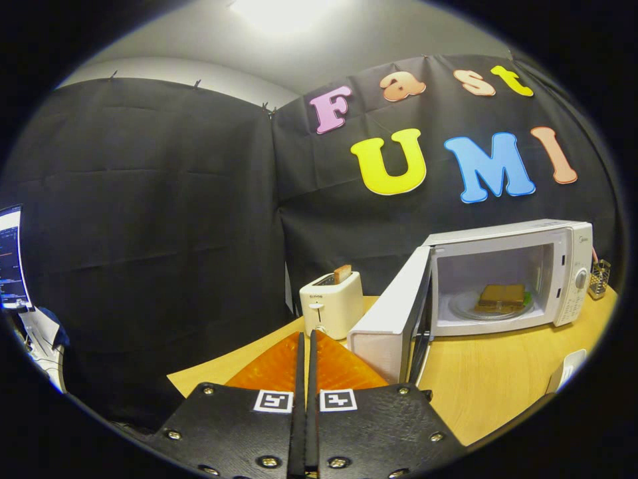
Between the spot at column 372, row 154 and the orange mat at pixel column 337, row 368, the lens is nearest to the orange mat at pixel column 337, row 368.
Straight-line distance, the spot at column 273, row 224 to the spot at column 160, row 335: 837 millimeters.
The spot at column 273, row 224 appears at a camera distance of 1148 millimeters.
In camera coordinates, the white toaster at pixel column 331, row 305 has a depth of 524 millimeters.
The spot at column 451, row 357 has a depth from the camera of 308 millimeters.
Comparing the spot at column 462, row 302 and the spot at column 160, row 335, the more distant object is the spot at column 160, row 335.
